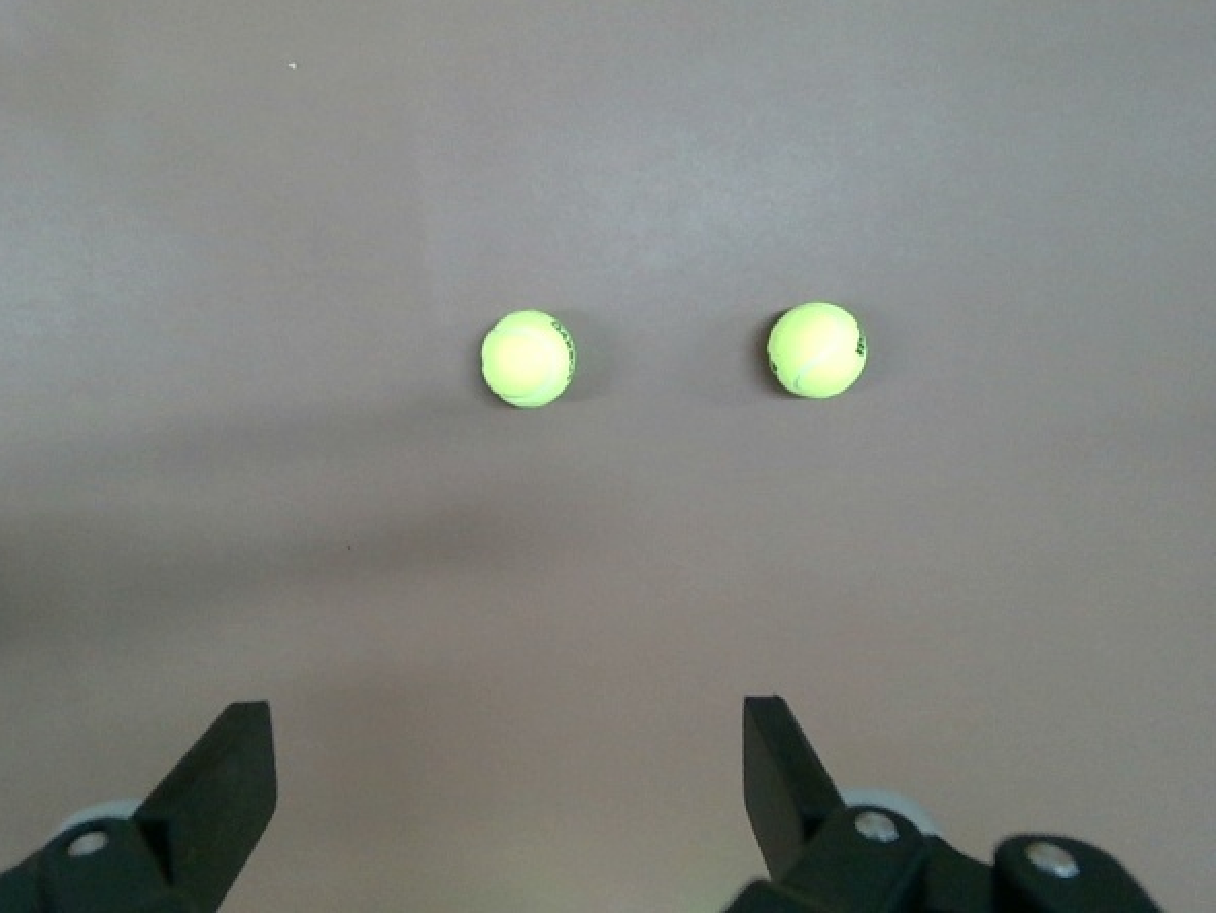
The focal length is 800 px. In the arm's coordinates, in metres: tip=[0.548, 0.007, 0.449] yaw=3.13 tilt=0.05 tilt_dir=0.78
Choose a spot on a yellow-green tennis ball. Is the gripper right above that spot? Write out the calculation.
Yellow-green tennis ball: at (815, 345)
Going straight down, the gripper lands at: (562, 410)
Offset right in the image ~ 0.174 m
Offset up in the image ~ 0.051 m
Image right, in the arm's axes = (cos(yaw), sin(yaw)) = (cos(3.13), sin(3.13)) = (-1.000, 0.012)
Image up, in the arm's axes = (-sin(yaw), cos(yaw)) = (-0.012, -1.000)
Move = offset right * image right + offset up * image up = 0.174 * (-1.000, 0.012) + 0.051 * (-0.012, -1.000) = (-0.175, -0.049) m
New position = tip + move = (0.548, 0.007) + (-0.175, -0.049) = (0.373, -0.042) m
Length of the move = sqrt((-0.175)**2 + (-0.049)**2) = 0.182 m
Lined up (within 0.02 m)? 0.182 >= 0.02, so no
